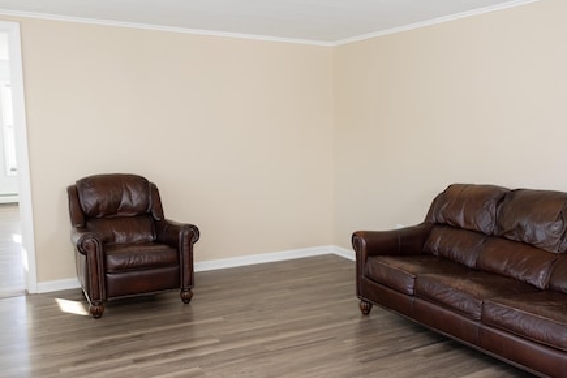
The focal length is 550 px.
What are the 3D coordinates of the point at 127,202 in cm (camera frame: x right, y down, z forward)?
(-141, 13, 508)

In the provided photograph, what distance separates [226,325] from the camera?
4.19m

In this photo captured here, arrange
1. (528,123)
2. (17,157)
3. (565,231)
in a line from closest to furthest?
(565,231) → (528,123) → (17,157)

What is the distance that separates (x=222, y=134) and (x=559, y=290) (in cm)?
370

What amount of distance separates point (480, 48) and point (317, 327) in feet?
8.71

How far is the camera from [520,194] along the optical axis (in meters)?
3.91

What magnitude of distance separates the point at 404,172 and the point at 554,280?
2.23 m

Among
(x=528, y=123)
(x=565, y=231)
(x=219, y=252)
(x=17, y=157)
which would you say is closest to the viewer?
(x=565, y=231)

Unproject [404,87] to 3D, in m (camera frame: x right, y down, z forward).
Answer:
(1.20, -0.99, 5.36)

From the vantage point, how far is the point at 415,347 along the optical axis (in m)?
3.69

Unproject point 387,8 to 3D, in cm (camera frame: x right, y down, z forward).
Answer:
(86, -148, 449)

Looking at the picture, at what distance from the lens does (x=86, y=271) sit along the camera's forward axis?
4402 millimetres

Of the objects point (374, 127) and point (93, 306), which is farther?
point (374, 127)

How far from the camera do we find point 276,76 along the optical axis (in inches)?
240

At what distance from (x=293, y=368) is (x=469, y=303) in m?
1.18

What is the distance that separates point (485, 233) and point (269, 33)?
122 inches

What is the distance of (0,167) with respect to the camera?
412 inches

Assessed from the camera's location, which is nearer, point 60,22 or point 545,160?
point 545,160

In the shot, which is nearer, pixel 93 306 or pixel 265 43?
pixel 93 306

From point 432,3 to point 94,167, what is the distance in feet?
11.1

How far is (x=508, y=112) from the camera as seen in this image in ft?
14.1

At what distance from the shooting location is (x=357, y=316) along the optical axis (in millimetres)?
4340

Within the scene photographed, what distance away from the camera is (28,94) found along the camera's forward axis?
5.01 meters
